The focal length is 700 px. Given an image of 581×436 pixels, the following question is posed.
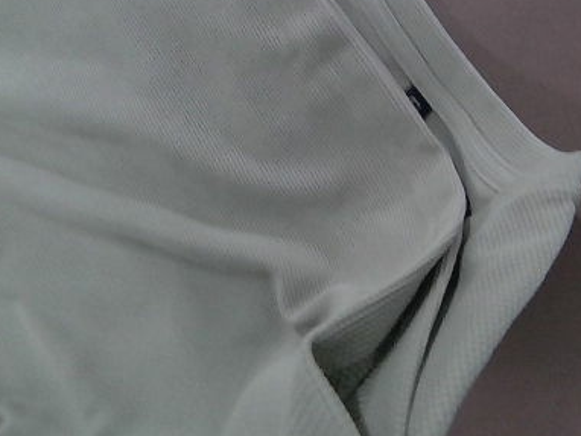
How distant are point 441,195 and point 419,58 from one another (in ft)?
0.203

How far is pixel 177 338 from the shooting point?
374mm

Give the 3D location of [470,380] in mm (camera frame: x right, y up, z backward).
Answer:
(53, -48, -208)

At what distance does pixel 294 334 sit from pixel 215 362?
1.87 inches

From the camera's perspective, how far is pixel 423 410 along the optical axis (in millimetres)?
195

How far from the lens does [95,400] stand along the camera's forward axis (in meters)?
0.399

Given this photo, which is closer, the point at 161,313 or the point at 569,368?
the point at 569,368

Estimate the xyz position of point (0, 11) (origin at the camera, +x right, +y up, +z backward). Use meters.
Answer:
(-0.159, 0.114, -0.389)

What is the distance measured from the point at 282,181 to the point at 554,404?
158mm

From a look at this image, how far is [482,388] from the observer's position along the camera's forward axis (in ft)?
1.035

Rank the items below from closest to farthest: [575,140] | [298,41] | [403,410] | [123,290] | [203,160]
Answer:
1. [403,410]
2. [575,140]
3. [298,41]
4. [203,160]
5. [123,290]

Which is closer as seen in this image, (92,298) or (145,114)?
(145,114)

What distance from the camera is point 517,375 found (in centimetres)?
30.9

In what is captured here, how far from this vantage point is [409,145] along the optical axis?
31.4 cm

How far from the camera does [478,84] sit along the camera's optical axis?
298mm

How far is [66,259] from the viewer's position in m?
0.396

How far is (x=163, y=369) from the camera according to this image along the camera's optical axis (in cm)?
38.0

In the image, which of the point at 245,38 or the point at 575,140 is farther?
the point at 245,38

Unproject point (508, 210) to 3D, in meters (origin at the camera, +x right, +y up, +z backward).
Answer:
(0.081, 0.003, -0.259)

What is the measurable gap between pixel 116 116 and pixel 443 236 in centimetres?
18.5

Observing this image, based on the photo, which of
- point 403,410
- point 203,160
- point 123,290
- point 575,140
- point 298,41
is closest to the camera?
point 403,410

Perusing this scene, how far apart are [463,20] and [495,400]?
168 millimetres

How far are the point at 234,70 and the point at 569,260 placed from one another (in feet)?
0.584
